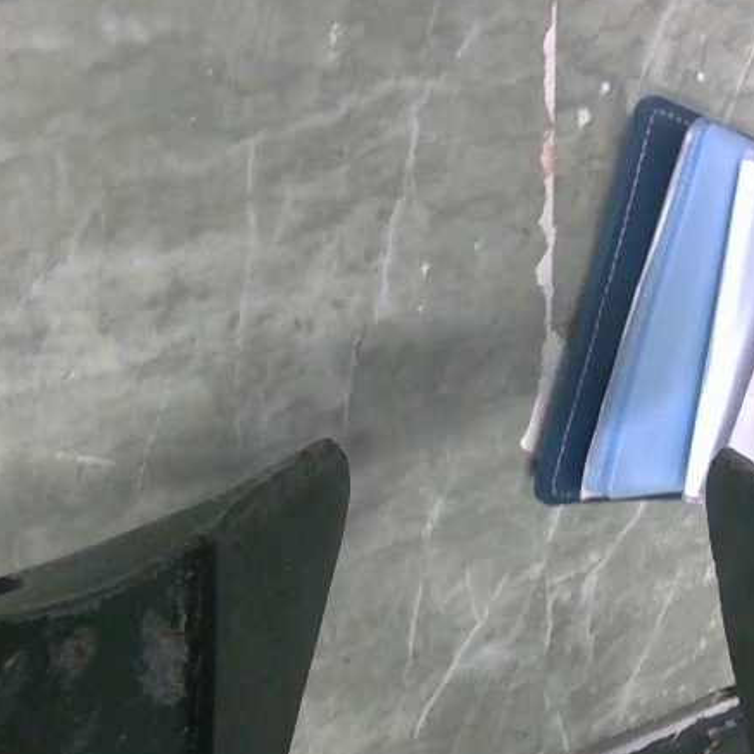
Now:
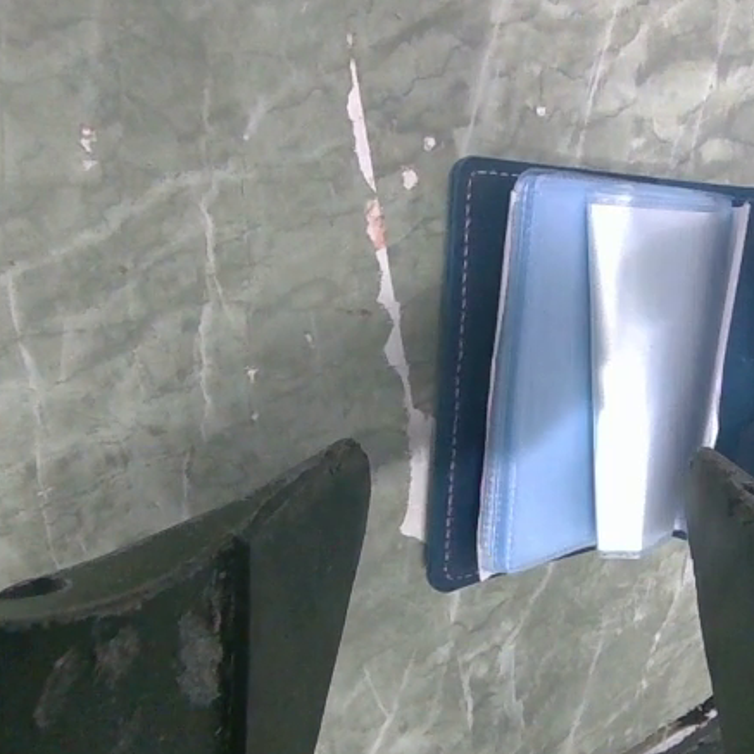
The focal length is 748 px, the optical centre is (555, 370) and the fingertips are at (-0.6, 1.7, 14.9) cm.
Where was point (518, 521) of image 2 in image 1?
[631, 448]
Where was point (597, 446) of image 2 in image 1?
[701, 393]
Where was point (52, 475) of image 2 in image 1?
[249, 327]
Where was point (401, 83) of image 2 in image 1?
[590, 30]
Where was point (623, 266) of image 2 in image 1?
out of view
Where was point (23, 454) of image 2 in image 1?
[231, 303]
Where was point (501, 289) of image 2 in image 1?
[658, 222]
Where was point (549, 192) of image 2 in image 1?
[716, 140]
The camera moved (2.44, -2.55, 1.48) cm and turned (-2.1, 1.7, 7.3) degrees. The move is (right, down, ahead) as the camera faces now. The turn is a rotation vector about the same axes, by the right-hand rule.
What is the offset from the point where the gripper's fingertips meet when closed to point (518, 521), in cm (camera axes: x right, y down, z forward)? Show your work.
Match in image 1: (631, 448)
Lens distortion: small
With the camera's turn undone = (631, 448) rotated by (2.1, -1.7, -7.3) degrees = (616, 411)
Disparity in y = 411 - 521 = -110 px
Pixels from centre = 411 - 370 = 41 px
Depth = (focal length * move down - pixels from centre * move ahead) / disparity = (748 * (-2.55) - 41 * 1.48) / (-110) = (-1907.4 - 60.68) / (-110) = -1968.08 / (-110) = 17.9 cm
Right of the camera = (x - centre x) * depth / focal length = (518 - 555) * 17.9 / 748 = -0.9 cm
Down from the camera = (y - centre y) * depth / focal length = (521 - 370) * 17.9 / 748 = 3.6 cm
Offset = (right, down, depth) - fingertips = (-0.9, 3.6, 17.9) - (-0.6, 1.7, 14.9) = (-0.3, 1.9, 3.0) cm
Is that point where the fingertips would close? no
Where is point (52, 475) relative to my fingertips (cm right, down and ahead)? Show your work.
Match in image 1: (249, 327)
Lens distortion: small
With the camera's turn undone = (249, 327) rotated by (2.1, -1.7, -7.3) degrees = (217, 340)
Disparity in x = 217 - 52 = 165 px
Pixels from centre = 217 - 555 = -338 px
Depth = (focal length * move right - pixels from centre * move ahead) / disparity = (748 * 2.44 - (-338) * 1.48) / 165 = (1825.12 - (-500.24)) / 165 = 2325.36 / 165 = 14.1 cm
Right of the camera = (x - centre x) * depth / focal length = (52 - 555) * 14.1 / 748 = -9.5 cm
Down from the camera = (y - centre y) * depth / focal length = (475 - 370) * 14.1 / 748 = 2.0 cm
Offset = (right, down, depth) - fingertips = (-9.5, 2.0, 14.1) - (-0.6, 1.7, 14.9) = (-8.9, 0.3, -0.8) cm
Is that point where the fingertips would close? no
